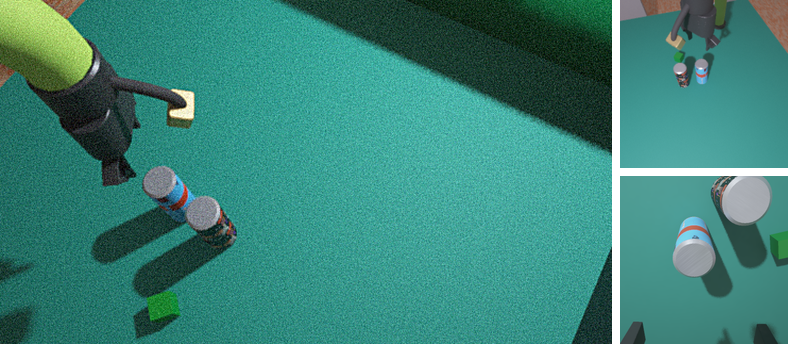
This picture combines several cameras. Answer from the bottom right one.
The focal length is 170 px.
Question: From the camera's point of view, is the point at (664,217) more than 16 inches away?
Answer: No.

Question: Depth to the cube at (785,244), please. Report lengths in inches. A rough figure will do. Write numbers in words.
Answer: Twelve inches.

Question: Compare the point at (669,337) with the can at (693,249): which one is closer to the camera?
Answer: The can at (693,249).

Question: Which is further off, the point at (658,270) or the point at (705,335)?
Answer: The point at (705,335).

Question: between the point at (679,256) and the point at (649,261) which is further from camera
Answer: The point at (649,261).

